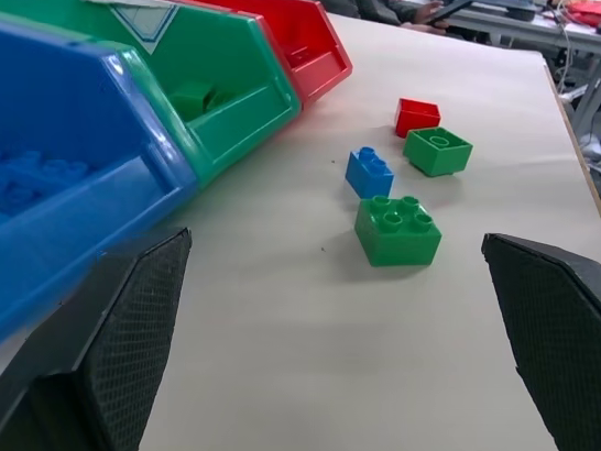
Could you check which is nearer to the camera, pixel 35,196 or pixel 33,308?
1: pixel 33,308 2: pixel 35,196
1
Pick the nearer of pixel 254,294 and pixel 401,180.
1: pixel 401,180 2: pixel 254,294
2
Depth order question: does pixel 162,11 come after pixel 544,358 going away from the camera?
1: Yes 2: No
1
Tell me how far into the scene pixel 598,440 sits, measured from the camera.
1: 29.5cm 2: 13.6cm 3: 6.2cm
3
